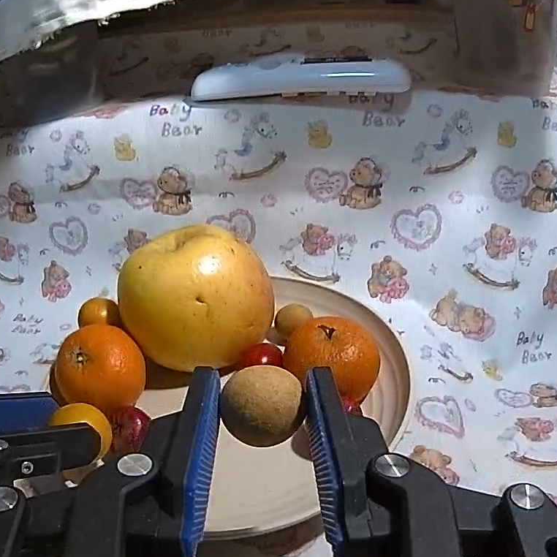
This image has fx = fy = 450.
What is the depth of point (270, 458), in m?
0.198
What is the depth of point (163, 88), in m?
0.357
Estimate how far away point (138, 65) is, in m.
0.378
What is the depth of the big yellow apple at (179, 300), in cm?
24.3
